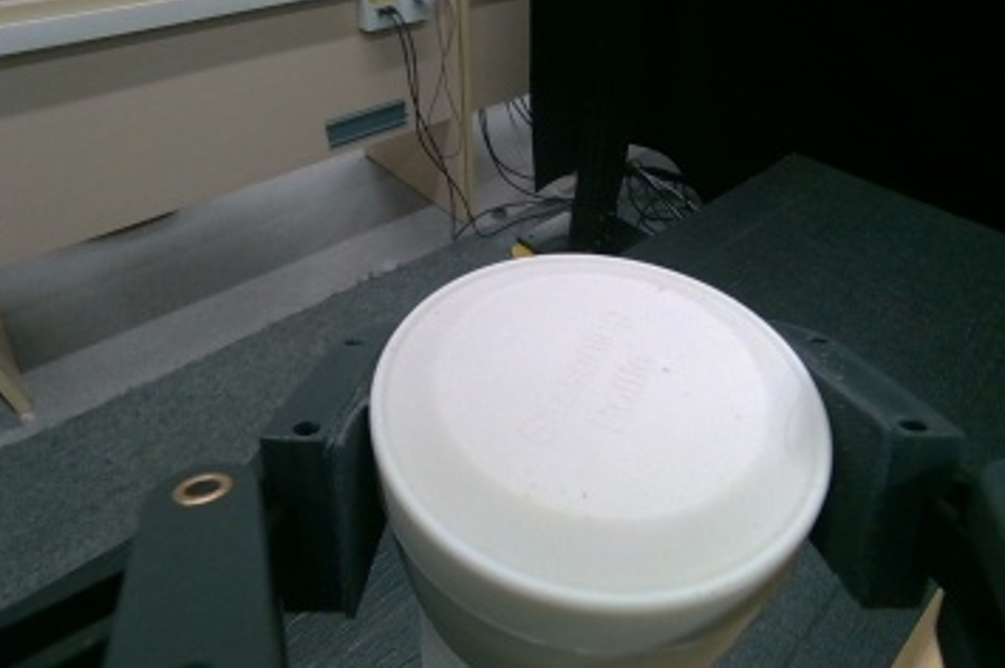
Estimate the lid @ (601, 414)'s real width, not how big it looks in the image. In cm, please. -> 5.5 centimeters wide.
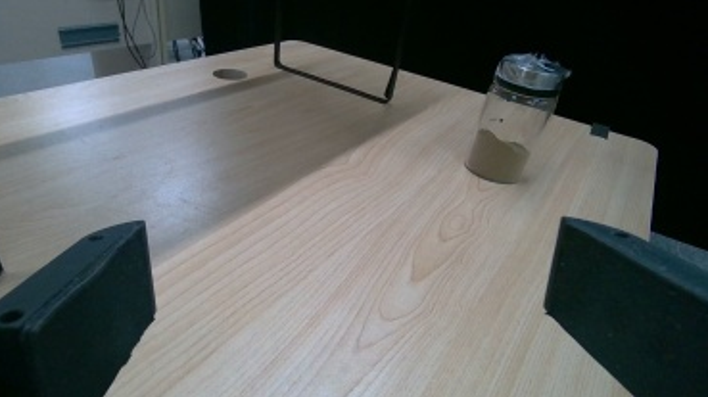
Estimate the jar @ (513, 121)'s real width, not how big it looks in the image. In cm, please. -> 5.8 centimeters wide.
